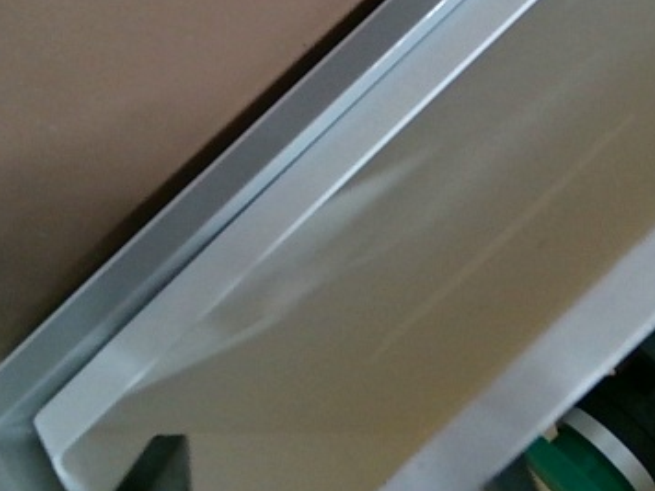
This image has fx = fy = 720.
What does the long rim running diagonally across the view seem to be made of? Probably metal
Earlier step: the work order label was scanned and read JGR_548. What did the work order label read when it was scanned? JGR_548
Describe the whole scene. A large, shiny, tray-like object with a silvery rim and a brownish, reflective inside runs diagonally across the view. A plain brown surface fills the upper left, and part of a green and black object with a pale band shows at the bottom right. A dark shape, probably a gripper finger, pokes in at the bottom left.
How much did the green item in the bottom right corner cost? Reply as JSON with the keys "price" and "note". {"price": null, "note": "The price can't be told from the photo."}
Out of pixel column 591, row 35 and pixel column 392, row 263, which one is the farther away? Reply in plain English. Checking pixel column 591, row 35 against pixel column 392, row 263, the farther from the camera turns out to be pixel column 392, row 263.
